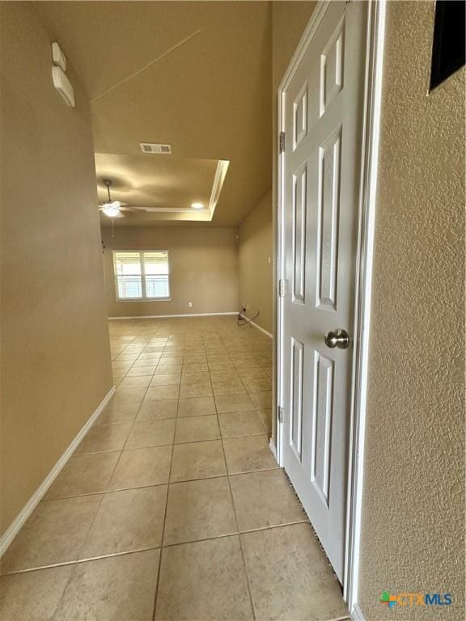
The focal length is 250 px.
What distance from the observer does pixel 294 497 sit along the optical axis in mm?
1288

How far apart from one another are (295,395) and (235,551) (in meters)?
0.69

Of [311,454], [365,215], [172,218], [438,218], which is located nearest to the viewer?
[438,218]

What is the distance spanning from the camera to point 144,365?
338 centimetres

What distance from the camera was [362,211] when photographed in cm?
70

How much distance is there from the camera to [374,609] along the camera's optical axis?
742 mm

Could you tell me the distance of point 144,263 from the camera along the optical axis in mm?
7160

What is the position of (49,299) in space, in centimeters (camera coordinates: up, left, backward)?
(6, 109, -146)

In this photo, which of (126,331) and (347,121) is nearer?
(347,121)

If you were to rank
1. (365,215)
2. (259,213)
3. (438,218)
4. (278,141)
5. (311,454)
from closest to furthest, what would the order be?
(438,218) → (365,215) → (311,454) → (278,141) → (259,213)

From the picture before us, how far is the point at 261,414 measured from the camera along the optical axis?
2074 millimetres

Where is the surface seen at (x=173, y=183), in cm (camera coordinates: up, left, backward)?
(238, 112, -463)

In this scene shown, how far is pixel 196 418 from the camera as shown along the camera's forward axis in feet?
6.71

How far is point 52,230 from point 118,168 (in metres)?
3.07

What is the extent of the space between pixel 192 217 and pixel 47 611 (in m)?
6.60

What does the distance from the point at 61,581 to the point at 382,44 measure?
2.02m

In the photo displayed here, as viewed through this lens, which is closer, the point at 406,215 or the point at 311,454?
the point at 406,215

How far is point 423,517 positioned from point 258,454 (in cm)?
117

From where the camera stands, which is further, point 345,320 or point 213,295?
point 213,295

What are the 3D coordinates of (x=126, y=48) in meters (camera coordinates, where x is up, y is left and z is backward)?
(1.84, 0.75, -1.73)

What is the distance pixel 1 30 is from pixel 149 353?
3.43 meters

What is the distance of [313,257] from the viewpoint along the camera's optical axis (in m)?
1.02

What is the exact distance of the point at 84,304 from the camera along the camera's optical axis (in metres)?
1.92
